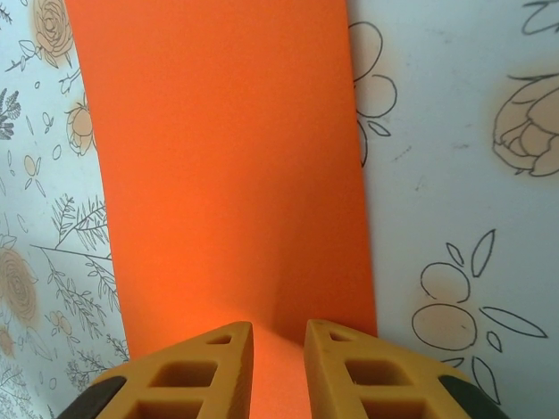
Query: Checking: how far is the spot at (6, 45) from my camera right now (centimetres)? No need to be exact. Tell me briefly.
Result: From the viewpoint of this photo, the spot at (6, 45) is 15cm away.
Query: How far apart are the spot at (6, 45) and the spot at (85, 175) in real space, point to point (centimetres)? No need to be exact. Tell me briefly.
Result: Straight-line distance, the spot at (6, 45) to the spot at (85, 175): 7cm.
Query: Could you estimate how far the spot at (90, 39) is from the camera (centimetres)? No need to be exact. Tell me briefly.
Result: The spot at (90, 39) is at a depth of 12cm.
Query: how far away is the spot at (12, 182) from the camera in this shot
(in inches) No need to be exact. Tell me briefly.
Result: The range from the camera to the spot at (12, 182) is 7in.
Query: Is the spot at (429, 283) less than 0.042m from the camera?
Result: no
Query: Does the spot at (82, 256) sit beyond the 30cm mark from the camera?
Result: no
